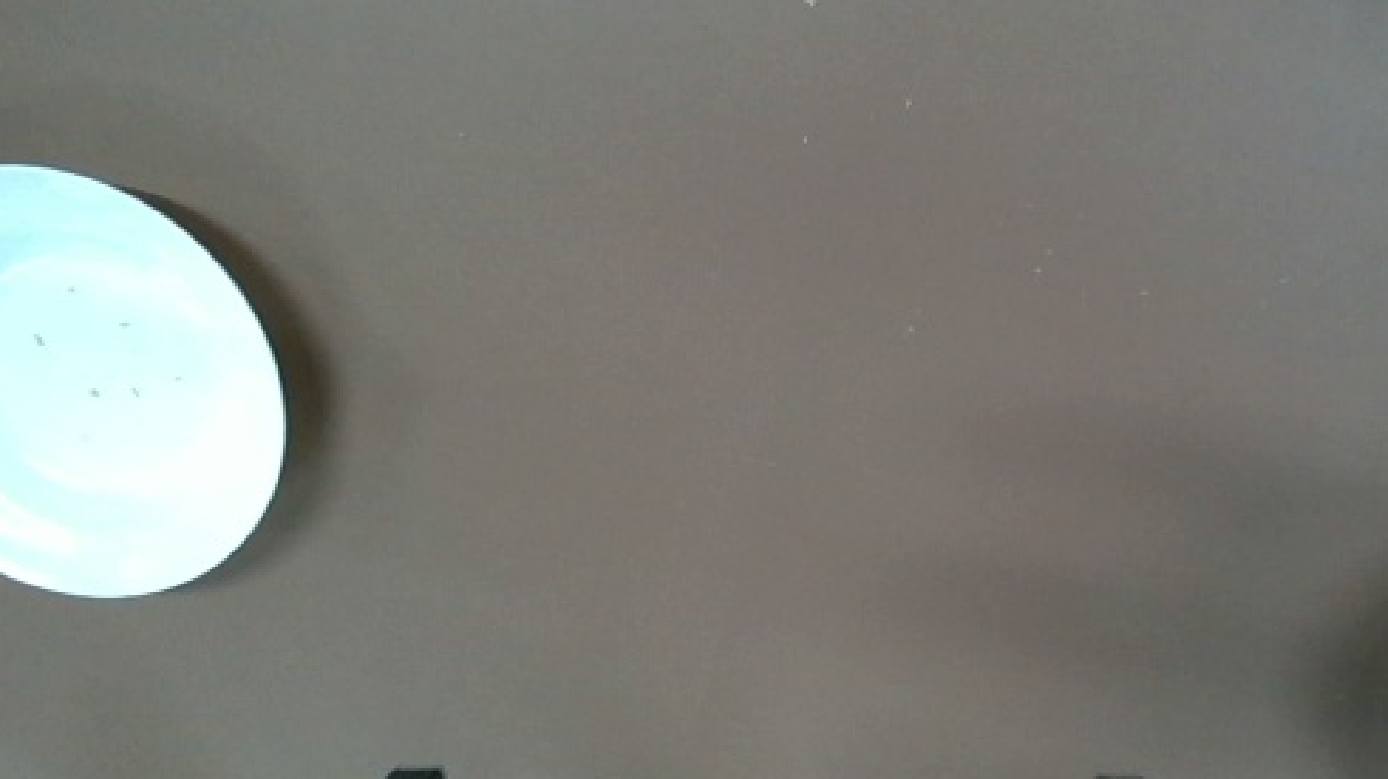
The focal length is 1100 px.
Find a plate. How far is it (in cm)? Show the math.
Pixel: (111, 392)
Opposite edges: (111, 188), (111, 596)
Apparent span = 596 - 188 = 408 px
Actual span ≈ 21.4 cm
Depth = focal length · actual span / apparent span = 1100 · 21.4 / 408 = 57.7 cm
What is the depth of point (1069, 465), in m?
0.58
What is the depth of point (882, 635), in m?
0.61
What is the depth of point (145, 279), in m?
0.55
